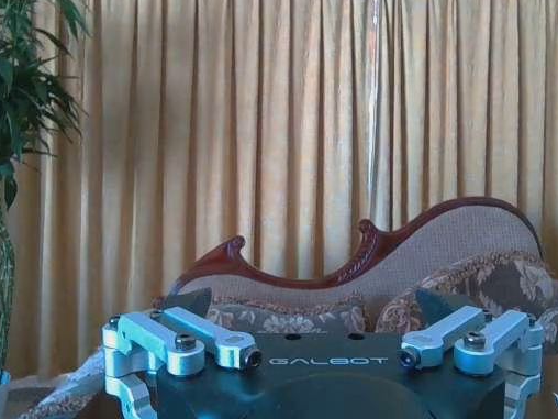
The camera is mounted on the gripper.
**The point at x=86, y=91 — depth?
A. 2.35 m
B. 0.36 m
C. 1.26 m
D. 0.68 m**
A

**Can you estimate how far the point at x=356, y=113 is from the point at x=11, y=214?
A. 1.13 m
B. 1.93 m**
B

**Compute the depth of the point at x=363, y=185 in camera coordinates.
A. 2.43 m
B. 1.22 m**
A

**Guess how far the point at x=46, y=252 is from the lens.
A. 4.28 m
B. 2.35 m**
B

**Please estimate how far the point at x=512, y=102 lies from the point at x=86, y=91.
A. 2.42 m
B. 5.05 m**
A

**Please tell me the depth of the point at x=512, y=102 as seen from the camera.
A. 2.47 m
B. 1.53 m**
A

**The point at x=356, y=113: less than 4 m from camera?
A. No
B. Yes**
B

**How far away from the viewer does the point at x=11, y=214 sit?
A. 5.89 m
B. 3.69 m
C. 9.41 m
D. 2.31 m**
D

